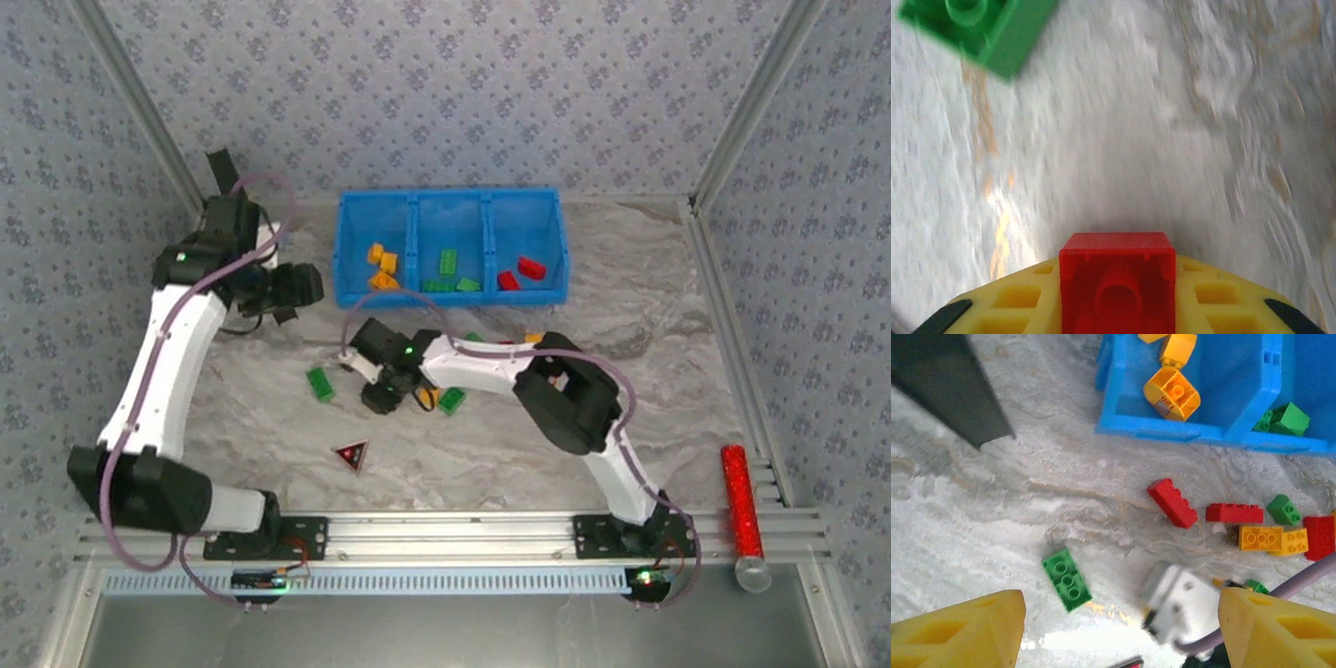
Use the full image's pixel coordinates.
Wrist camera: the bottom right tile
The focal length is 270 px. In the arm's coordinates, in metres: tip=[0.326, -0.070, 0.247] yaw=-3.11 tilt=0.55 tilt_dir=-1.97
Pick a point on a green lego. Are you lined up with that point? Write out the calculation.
Green lego: at (1066, 579)
Spot straight below the gripper: (1072, 540)
Gap right in the picture ~ -0.007 m
Gap up in the picture ~ -0.041 m
Picture right, in the arm's axes = (cos(yaw), sin(yaw)) = (cos(-3.11), sin(-3.11)) = (-1.000, -0.032)
Picture up, in the arm's axes = (-sin(yaw), cos(yaw)) = (0.032, -1.000)
Move = gap right * picture right + gap up * picture up = -0.007 * (-1.000, -0.032) + (-0.041) * (0.032, -1.000) = (0.006, 0.041) m
Target = tip + move = (0.326, -0.070) + (0.006, 0.041) = (0.332, -0.029) m
Length of the move = sqrt(0.006**2 + 0.041**2) = 0.041 m
Lined up (within 0.02 m)? 0.041 >= 0.02, so no
